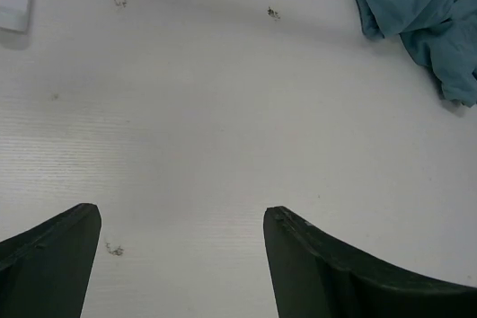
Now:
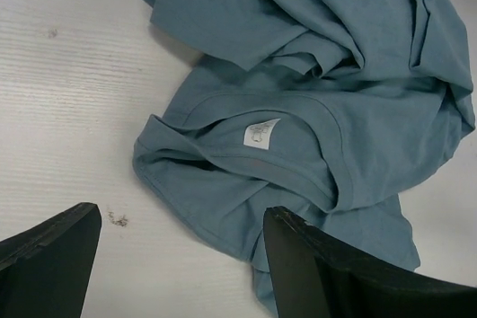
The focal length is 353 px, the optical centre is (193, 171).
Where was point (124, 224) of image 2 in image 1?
[120, 253]
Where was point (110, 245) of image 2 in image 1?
[109, 274]
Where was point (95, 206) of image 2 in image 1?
on the gripper
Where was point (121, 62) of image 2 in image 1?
[112, 115]
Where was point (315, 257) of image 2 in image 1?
on the gripper
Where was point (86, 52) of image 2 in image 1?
[83, 109]
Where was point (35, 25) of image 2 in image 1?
[40, 91]
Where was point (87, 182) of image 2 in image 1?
hidden
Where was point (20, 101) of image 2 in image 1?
[27, 152]
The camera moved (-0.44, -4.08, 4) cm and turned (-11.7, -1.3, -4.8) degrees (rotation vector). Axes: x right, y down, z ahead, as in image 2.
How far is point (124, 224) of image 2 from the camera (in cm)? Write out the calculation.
In image 1: (120, 253)
Lens distortion: small
With the camera's turn undone = (120, 253) rotated by (11.7, 1.3, 4.8) degrees = (127, 174)
Disparity in y = 174 − 224 = -50 px
Pixels from centre = 174 − 171 = 3 px
Depth = (focal length × move down − pixels from centre × move ahead) / disparity = (353 × (-4.08) − 3 × 4) / (-50) = (-1440.24 − 12) / (-50) = -1452.24 / (-50) = 29.0 cm
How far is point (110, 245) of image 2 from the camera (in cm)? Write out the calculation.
In image 1: (109, 274)
Lens distortion: small
With the camera's turn undone = (109, 274) rotated by (11.7, 1.3, 4.8) degrees = (115, 192)
Disparity in y = 192 − 245 = -53 px
Pixels from centre = 192 − 171 = 21 px
Depth = (focal length × move down − pixels from centre × move ahead) / disparity = (353 × (-4.08) − 21 × 4) / (-53) = (-1440.24 − 84) / (-53) = -1524.24 / (-53) = 28.8 cm
